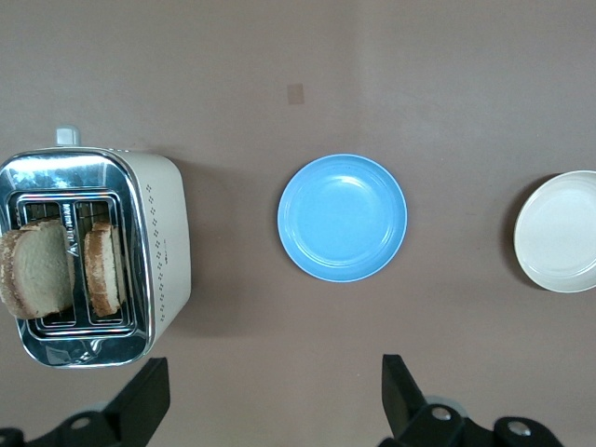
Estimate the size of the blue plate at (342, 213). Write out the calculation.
True span ≈ 19.8 cm
Opposite edges: (277, 217), (406, 217)
Span in pixels = 406 - 277 = 129 px
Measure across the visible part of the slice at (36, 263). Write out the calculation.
True span ≈ 10.0 cm
Opposite edges: (36, 221), (36, 317)
Span in pixels = 317 - 221 = 96 px
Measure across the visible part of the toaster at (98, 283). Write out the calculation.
True span ≈ 24.6 cm
Opposite edges: (87, 147), (105, 365)
Span in pixels = √((105 - 87)² + (365 - 147)²) = 219 px
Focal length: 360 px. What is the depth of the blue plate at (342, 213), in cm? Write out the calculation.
Distance from the camera = focal length · true span / span in pixels = 360 · 19.8 / 129 = 55.3 cm
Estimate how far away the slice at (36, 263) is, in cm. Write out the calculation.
Distance from the camera = focal length · true span / span in pixels = 360 · 10.0 / 96 = 37.5 cm
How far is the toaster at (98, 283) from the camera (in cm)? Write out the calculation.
Distance from the camera = focal length · true span / span in pixels = 360 · 24.6 / 219 = 40.4 cm
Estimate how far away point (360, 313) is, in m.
0.60
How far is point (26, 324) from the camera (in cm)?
39.6
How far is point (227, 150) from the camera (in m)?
0.55
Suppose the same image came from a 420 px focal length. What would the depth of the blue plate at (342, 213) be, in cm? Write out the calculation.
Distance from the camera = focal length · true span / span in pixels = 420 · 19.8 / 129 = 64.5 cm
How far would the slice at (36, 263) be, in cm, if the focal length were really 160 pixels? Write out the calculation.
Distance from the camera = focal length · true span / span in pixels = 160 · 10.0 / 96 = 16.7 cm
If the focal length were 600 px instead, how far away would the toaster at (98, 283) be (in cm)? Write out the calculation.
Distance from the camera = focal length · true span / span in pixels = 600 · 24.6 / 219 = 67.4 cm
